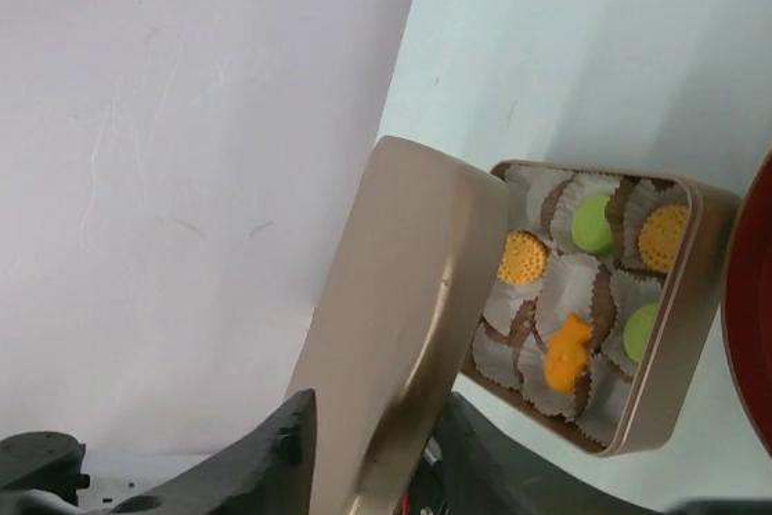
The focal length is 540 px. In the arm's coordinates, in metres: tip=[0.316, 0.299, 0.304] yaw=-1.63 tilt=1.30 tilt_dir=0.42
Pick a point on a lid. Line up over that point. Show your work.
Lid: pixel (406, 350)
Where the gripper would land: right of the picture
Error right in the picture ~ 0.019 m, after correcting for the viewing angle (in raw pixels, the point is left of the landing spot)
Error up in the picture ~ 0.009 m
Picture right, in the arm's axes = (cos(yaw), sin(yaw)) = (cos(-1.63), sin(-1.63)) = (-0.059, -0.998)
Picture up, in the arm's axes = (-sin(yaw), cos(yaw)) = (0.998, -0.059)
Move = error right * picture right + error up * picture up = 0.019 * (-0.059, -0.998) + 0.009 * (0.998, -0.059) = (0.008, -0.019) m
Target = tip + move = (0.316, 0.299) + (0.008, -0.019) = (0.324, 0.280) m
Distance to move = sqrt(0.008**2 + (-0.019)**2) = 0.021 m
Lined up before moving (within 0.02 m)? 0.021 >= 0.02, so no
